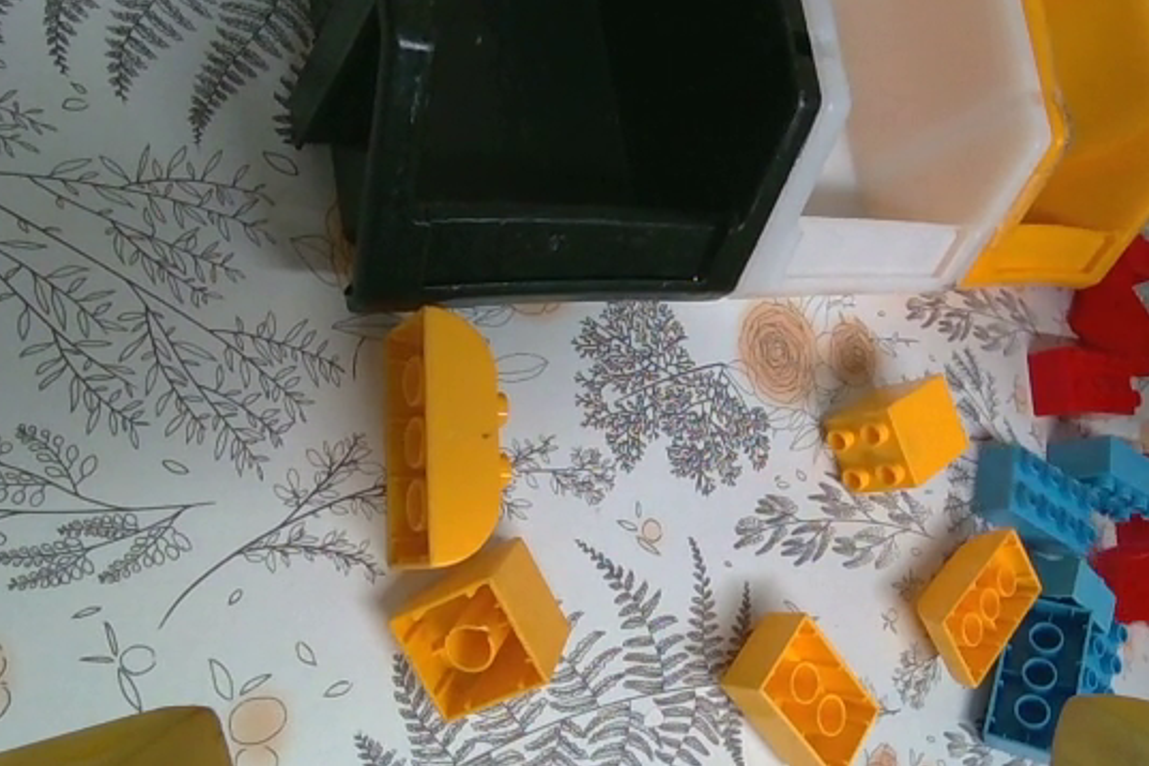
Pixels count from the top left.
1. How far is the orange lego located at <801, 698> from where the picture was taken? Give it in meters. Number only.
0.270
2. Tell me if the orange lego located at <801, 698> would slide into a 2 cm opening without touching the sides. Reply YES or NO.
NO
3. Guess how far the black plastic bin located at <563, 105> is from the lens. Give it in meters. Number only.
0.271
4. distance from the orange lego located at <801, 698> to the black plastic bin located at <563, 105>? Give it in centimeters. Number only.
20.7
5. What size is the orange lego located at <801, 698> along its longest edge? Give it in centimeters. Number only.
5.3
